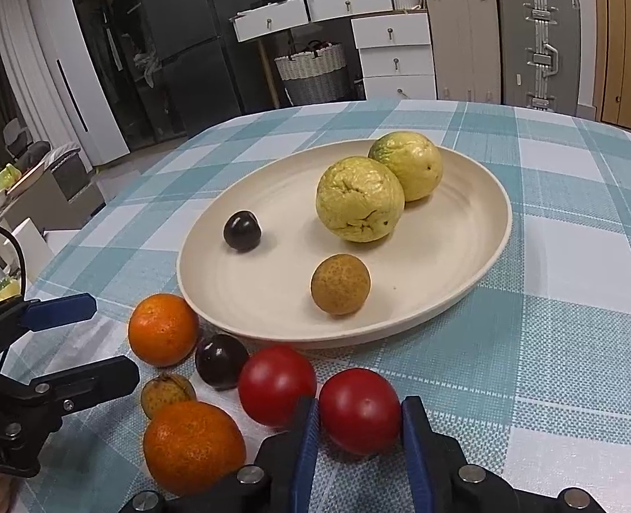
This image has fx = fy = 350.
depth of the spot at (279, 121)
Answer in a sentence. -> From the lens, the spot at (279, 121) is about 19.0 inches away.
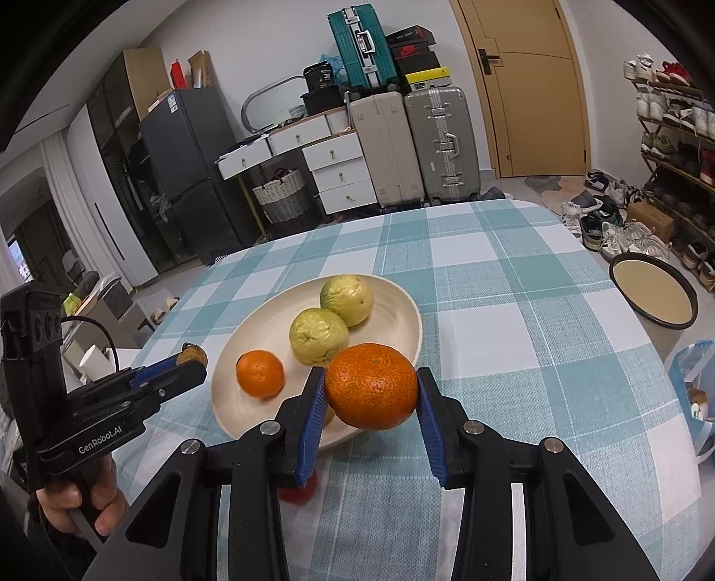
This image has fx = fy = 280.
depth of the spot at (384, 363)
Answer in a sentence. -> From the lens, the spot at (384, 363) is about 4.2 inches away.
